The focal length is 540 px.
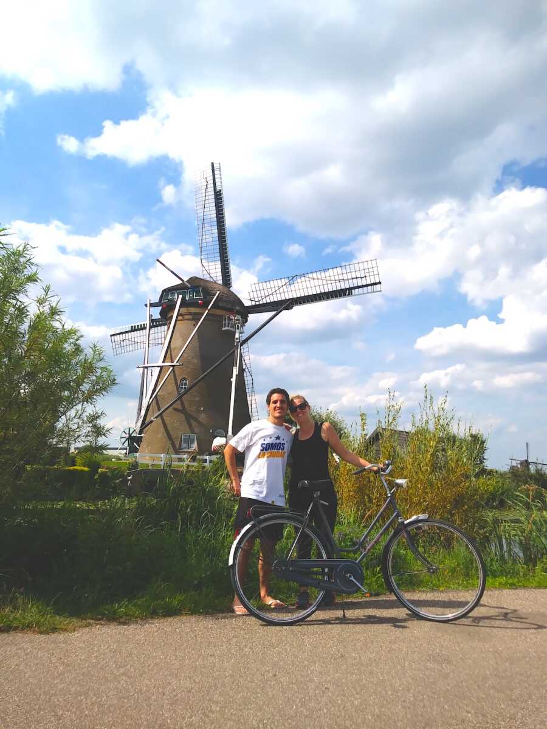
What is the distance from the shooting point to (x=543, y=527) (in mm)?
5754

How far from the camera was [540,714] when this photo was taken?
8.21 ft

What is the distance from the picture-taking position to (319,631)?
3645 mm

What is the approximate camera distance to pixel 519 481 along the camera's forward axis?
14.6 metres

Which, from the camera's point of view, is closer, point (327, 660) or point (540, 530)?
point (327, 660)

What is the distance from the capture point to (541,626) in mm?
3842

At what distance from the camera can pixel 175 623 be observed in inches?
146

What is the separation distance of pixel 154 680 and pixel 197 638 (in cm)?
68

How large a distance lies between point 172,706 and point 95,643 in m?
1.01

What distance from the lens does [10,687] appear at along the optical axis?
266 cm

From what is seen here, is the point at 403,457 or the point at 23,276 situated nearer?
the point at 23,276

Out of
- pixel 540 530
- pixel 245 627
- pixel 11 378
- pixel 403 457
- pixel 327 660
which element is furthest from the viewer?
pixel 403 457

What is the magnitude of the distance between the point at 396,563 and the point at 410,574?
0.25 metres

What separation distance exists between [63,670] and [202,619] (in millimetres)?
1156

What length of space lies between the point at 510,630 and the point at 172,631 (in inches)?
91.2

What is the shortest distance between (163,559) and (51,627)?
1.23 metres

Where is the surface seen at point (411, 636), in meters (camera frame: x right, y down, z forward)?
(0.90, 1.79, 3.53)

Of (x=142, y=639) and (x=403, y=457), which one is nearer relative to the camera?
(x=142, y=639)

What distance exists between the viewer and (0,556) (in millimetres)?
4344

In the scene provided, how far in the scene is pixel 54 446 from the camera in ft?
16.5

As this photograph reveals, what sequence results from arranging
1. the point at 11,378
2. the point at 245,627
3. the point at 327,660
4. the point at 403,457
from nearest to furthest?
the point at 327,660
the point at 245,627
the point at 11,378
the point at 403,457

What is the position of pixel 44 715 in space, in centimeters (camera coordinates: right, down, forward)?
(-102, 156, 239)

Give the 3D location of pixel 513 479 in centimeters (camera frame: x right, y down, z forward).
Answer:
(686, 329, 1538)
